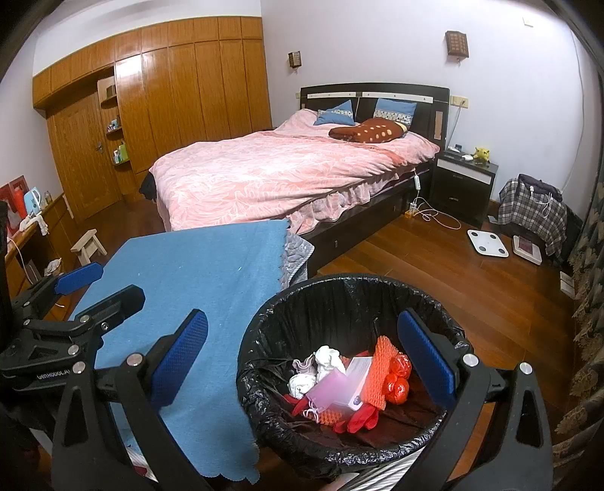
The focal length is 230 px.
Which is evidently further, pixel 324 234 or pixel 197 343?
pixel 324 234

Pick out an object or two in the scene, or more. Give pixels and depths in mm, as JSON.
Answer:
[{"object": "lined bin", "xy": [351, 287], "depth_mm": 421}, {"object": "pink box", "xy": [332, 391], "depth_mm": 328}, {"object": "round trash bin", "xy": [264, 377], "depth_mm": 283}]

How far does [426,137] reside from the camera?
5.394ft

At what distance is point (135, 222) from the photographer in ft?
6.67

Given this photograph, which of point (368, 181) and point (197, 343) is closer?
point (197, 343)

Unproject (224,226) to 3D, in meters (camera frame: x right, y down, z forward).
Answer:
(-0.235, -0.063, 0.657)

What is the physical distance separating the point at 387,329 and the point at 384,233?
110.2cm

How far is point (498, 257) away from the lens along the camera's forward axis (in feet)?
3.68

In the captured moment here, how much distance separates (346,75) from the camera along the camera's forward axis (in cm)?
201.5

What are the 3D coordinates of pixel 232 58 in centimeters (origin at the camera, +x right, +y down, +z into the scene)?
(-104.4, -278.4, 243.6)

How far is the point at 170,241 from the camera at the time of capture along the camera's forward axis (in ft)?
2.03

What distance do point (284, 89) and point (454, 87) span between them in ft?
7.95

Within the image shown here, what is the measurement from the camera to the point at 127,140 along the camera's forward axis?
6.937 feet

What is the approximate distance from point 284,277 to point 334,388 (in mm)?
273

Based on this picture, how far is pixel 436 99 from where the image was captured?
4.716 ft

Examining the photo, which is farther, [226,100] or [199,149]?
[226,100]

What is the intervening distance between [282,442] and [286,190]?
34.13 inches

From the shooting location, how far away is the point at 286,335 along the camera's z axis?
38.6cm
